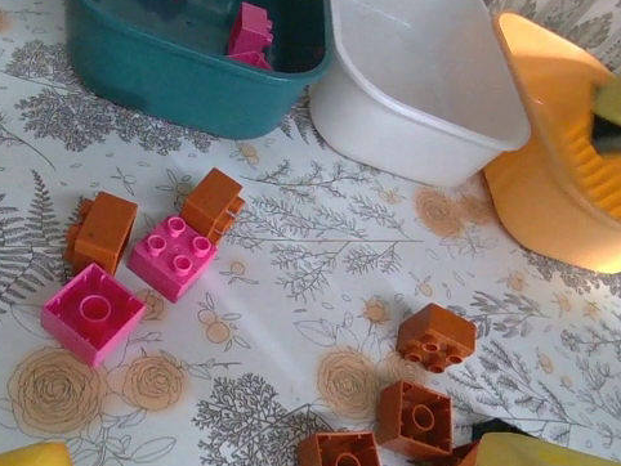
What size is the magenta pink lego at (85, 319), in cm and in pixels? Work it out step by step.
Real size ~ 3.5 cm
Edge pixels: (63, 345), (118, 284)
Size in pixels = sqrt((118 - 63)**2 + (345 - 284)**2) = 82 px
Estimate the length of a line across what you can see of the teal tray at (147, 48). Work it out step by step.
Real size ~ 15.5 cm
Edge pixels: (68, 54), (331, 54)
Size in pixels = 331 - 68 = 263 px
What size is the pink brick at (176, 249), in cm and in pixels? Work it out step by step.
Real size ~ 3.5 cm
Edge pixels: (149, 283), (192, 230)
Size in pixels = sqrt((192 - 149)**2 + (283 - 230)**2) = 68 px
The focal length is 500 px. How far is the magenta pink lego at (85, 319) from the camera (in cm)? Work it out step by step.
Distance from the camera = focal length * real size / size in pixels = 500 * 3.5 / 82 = 21.3 cm
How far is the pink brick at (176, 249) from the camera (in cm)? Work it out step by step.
Distance from the camera = focal length * real size / size in pixels = 500 * 3.5 / 68 = 25.7 cm
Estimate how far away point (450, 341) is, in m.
0.276
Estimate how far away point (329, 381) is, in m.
0.270
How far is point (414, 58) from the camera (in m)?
0.480
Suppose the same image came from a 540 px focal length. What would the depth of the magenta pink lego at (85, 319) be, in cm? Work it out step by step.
Distance from the camera = focal length * real size / size in pixels = 540 * 3.5 / 82 = 23.0 cm
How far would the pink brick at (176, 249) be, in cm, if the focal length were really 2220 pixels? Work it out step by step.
Distance from the camera = focal length * real size / size in pixels = 2220 * 3.5 / 68 = 114.3 cm
